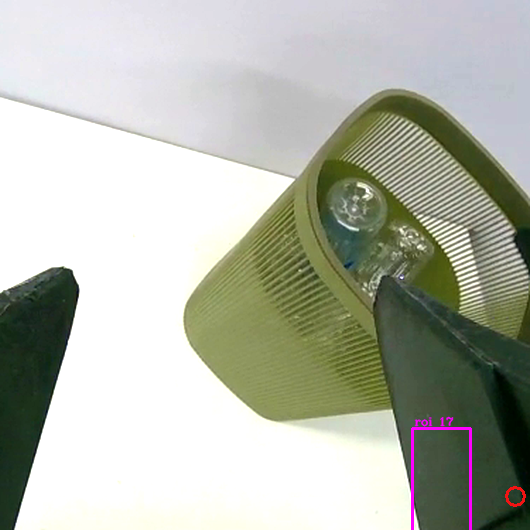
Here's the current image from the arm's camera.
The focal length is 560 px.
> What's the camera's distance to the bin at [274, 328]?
493 mm
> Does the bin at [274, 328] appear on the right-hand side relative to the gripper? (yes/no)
yes
